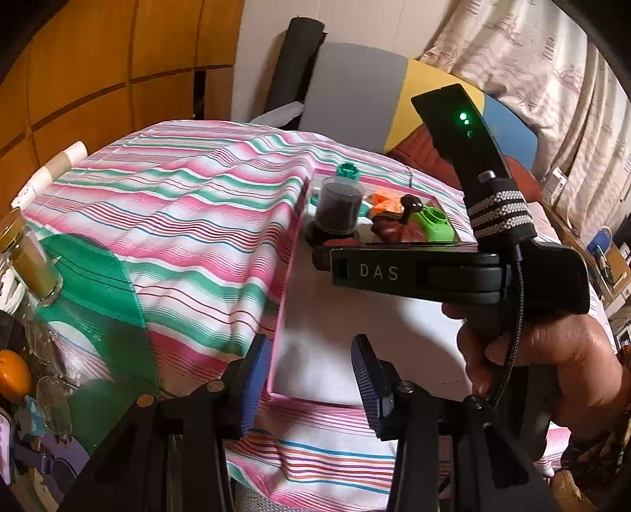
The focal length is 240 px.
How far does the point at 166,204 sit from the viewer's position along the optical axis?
0.852ft

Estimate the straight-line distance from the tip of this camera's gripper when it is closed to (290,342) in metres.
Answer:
0.046

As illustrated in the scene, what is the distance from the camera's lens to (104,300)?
0.530 ft

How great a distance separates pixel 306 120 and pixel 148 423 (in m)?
1.097

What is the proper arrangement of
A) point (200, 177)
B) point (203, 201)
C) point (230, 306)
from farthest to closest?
point (200, 177) > point (203, 201) > point (230, 306)

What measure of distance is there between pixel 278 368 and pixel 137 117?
91.6 centimetres

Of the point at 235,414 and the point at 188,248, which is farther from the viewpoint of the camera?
the point at 188,248

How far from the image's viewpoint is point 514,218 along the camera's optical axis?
0.064 metres

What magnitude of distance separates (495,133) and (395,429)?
1.222m

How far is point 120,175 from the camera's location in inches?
11.75

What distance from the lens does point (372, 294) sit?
21.1 cm

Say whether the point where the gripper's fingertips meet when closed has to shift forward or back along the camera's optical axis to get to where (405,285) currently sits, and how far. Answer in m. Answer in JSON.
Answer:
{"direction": "back", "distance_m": 0.041}

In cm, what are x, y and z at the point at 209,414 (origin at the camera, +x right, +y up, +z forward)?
(-3.1, -4.3, 6.2)

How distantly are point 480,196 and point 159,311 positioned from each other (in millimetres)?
214

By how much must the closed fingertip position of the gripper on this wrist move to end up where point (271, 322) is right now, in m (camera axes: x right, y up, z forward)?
(-0.028, 0.000, 0.043)

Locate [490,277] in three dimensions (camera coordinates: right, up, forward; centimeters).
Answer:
(6.1, -0.1, 6.6)

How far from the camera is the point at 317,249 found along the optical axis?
7.35 inches

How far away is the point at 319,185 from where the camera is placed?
1.060ft

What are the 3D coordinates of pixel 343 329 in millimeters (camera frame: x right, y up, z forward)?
(26, -43, 184)

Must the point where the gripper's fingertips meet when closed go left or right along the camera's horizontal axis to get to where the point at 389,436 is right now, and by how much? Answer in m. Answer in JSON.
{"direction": "right", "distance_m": 0.026}

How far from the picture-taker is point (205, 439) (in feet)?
0.168

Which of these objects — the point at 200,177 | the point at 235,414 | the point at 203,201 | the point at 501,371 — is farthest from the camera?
the point at 200,177

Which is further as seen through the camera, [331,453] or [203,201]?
[203,201]

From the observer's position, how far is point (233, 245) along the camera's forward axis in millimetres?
228

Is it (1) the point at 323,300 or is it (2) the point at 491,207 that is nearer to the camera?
(2) the point at 491,207

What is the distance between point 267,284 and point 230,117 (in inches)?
56.29

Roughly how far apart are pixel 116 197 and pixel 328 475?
40.9 centimetres
